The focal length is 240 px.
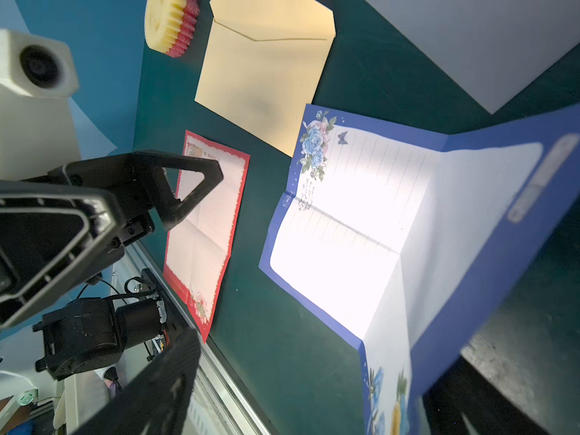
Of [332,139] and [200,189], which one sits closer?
[200,189]

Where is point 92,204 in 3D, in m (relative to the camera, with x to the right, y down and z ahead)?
(-0.087, -0.006, 0.110)

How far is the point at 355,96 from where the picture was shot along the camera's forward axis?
19.9 cm

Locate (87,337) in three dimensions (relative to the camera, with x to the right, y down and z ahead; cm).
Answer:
(-27.5, 15.1, 34.9)

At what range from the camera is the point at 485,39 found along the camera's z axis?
14.1 centimetres

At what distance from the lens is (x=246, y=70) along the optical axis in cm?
28.5

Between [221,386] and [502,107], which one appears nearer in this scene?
[502,107]

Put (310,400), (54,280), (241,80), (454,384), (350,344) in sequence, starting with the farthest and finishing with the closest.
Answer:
1. (241,80)
2. (310,400)
3. (350,344)
4. (54,280)
5. (454,384)

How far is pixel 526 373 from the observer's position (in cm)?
14.1

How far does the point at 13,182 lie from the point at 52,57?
77 mm

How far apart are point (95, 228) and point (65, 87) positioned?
0.095 metres

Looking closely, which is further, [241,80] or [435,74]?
[241,80]

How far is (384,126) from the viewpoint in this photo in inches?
7.28

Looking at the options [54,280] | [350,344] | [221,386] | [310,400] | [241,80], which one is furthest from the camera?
[221,386]

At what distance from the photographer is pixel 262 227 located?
279 mm

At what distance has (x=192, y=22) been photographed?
35.6cm

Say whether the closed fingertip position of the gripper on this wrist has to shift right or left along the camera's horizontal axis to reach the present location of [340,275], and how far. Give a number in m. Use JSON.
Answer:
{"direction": "right", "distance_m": 0.041}

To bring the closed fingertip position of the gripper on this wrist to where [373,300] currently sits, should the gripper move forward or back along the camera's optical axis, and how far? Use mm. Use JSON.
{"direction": "forward", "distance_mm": 101}

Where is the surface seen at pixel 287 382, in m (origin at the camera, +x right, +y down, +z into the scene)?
(-0.002, 0.160, 0.265)

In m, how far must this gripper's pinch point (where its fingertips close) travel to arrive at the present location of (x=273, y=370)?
0.213

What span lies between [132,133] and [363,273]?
1.929ft

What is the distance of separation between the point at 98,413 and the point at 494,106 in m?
0.218

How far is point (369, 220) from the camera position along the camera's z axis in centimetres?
19.7

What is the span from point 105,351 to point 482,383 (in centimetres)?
45.1

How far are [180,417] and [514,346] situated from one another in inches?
7.06

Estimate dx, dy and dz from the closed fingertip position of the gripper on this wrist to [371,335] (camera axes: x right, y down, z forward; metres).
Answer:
(0.059, 0.038, 0.093)

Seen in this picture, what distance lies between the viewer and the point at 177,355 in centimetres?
8.9
